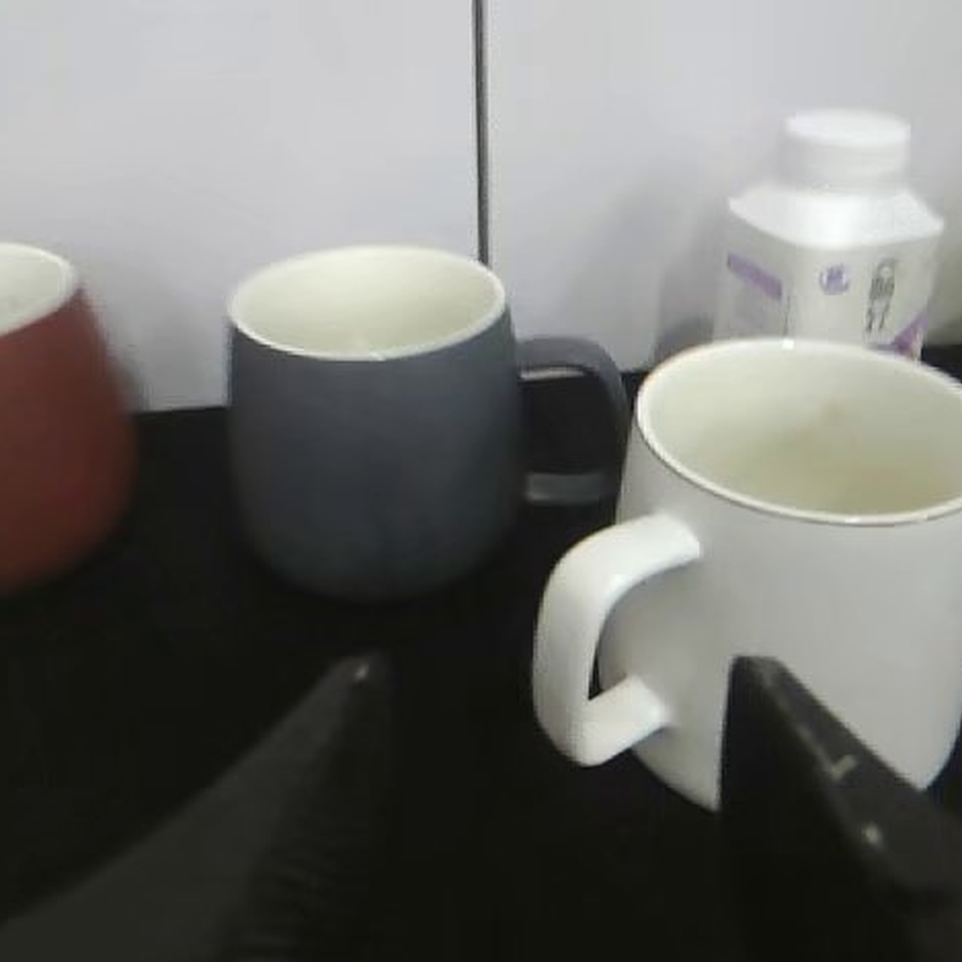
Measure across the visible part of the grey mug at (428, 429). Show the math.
True size ≈ 10.6 cm
Edges: (428, 249), (428, 587)
Size in the image = 587 - 249 = 338 px
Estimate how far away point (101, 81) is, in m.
0.331
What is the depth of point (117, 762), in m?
0.248
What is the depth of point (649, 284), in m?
0.404
